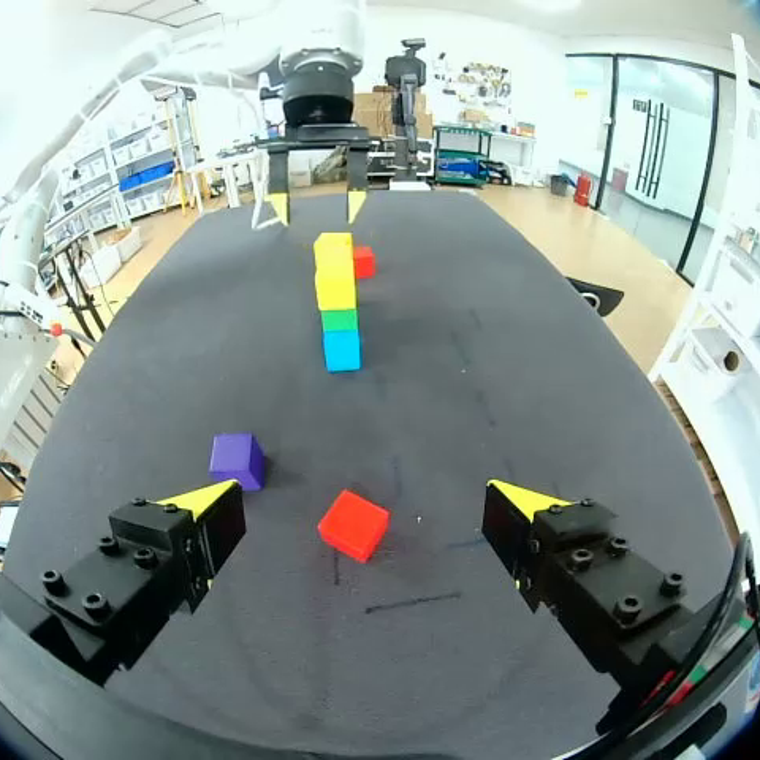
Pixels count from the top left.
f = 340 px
1. For a time-of-flight sensor at the lens, would the blue cube at (342, 355) or the red cube at (353, 526) return its echo earlier? Answer the blue cube at (342, 355) or the red cube at (353, 526).
The red cube.
2. For which would a laser rangefinder at the camera measure a shorter light flight time: the yellow cube at (336, 284) or the red cube at (353, 526)?
The red cube.
3. Keeping the red cube at (353, 526) visible while masking the purple cube at (236, 458), from which side of the image should a card slide in: right or left?
Left.
4. Starting at the purple cube at (236, 458) in the picture, which direction, left or right, leads horizontally to the red cube at (353, 526)?
Right.
5. Looking from the bottom of the picture upward, is the blue cube at (342, 355) seen earlier than the red cube at (353, 526)?
No.
